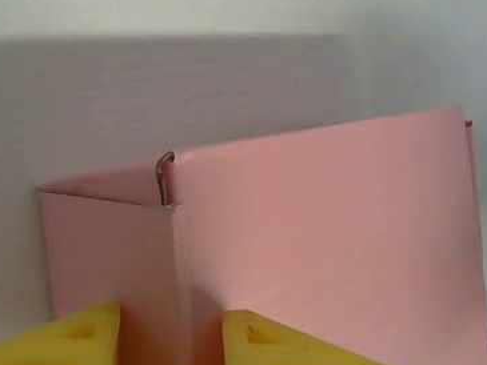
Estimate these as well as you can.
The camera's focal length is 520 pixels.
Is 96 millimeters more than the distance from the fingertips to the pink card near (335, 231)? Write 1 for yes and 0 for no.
1

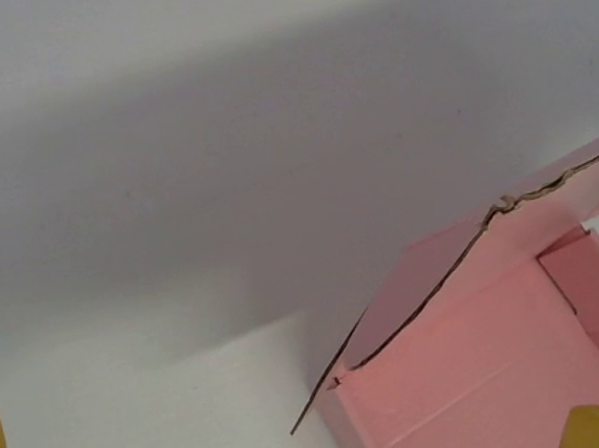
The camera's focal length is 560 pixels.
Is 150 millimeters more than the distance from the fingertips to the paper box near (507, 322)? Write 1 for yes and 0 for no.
0

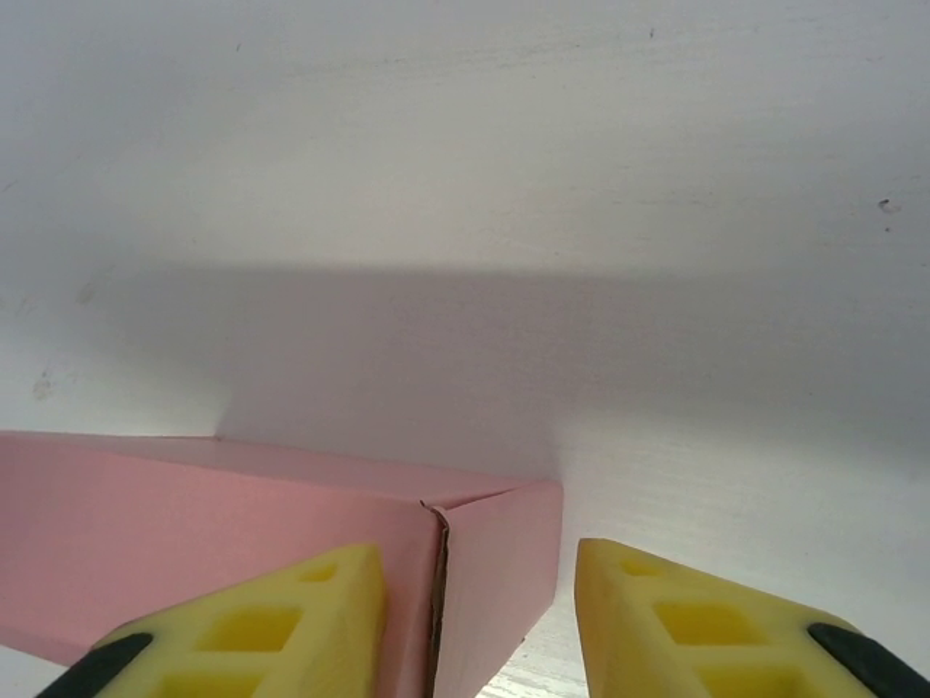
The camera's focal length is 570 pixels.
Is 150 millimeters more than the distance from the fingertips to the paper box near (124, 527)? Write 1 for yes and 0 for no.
1

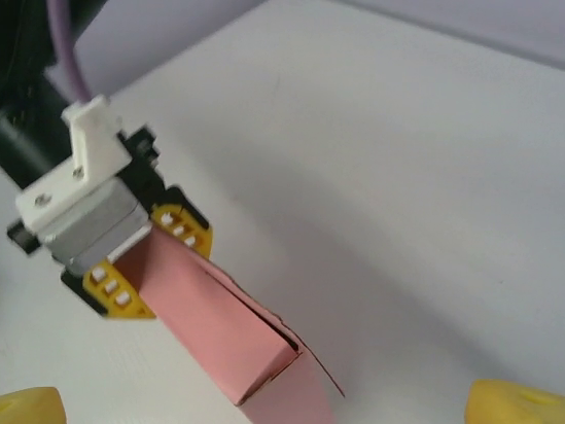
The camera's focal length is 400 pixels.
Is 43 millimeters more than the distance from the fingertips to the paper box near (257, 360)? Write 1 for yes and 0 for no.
0

